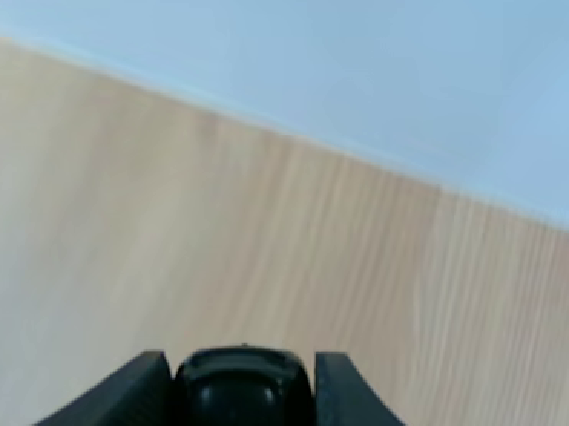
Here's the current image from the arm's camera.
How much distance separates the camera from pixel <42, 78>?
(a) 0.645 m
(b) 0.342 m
b

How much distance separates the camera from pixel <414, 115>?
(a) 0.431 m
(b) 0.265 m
b

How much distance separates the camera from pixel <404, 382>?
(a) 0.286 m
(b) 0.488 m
a

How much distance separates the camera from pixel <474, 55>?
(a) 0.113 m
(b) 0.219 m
b

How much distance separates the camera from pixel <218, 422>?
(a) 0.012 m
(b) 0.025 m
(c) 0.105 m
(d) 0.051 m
c

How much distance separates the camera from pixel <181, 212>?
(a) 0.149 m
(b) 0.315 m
b

